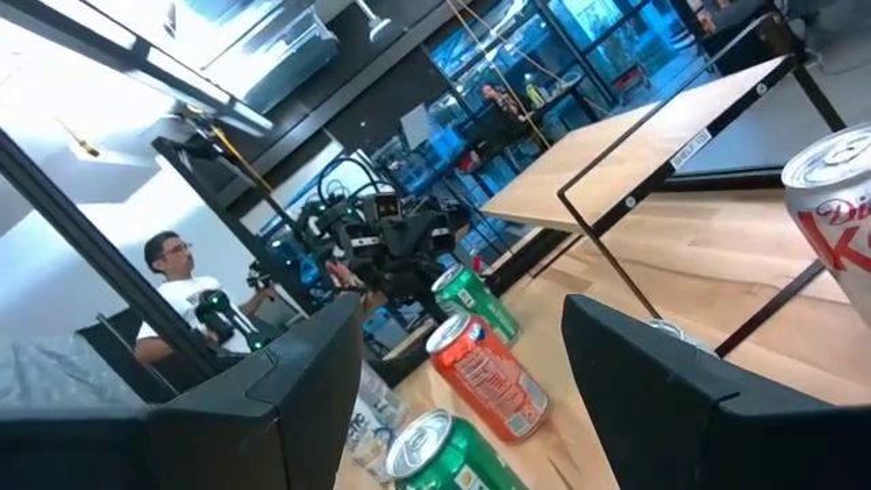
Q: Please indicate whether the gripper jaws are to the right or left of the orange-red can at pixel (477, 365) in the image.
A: left
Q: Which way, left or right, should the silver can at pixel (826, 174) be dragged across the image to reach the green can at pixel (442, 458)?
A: left
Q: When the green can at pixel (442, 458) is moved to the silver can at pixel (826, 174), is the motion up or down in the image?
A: up
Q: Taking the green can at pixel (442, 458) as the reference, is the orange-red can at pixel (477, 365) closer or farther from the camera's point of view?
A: farther
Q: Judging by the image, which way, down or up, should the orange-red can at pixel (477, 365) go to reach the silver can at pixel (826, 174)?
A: up
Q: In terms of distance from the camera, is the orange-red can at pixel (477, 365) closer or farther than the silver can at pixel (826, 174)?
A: farther
